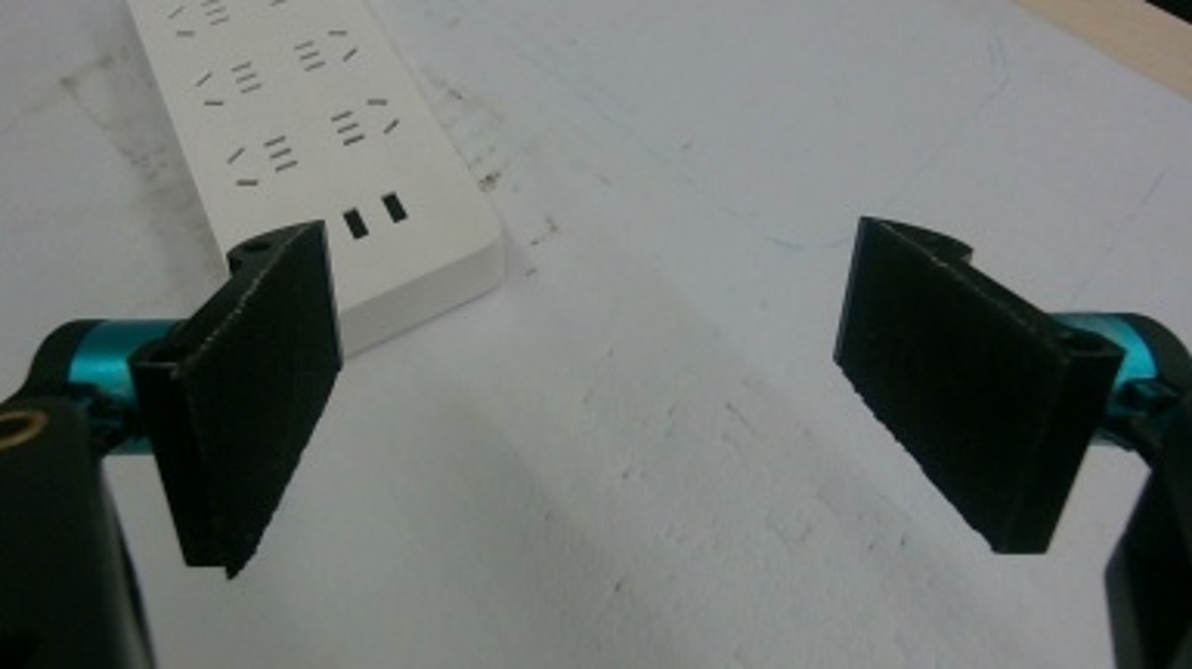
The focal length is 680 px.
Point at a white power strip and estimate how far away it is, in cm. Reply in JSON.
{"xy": [314, 144], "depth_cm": 23.8}
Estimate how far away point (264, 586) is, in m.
0.20
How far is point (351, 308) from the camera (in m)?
0.21
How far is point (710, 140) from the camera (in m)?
0.28
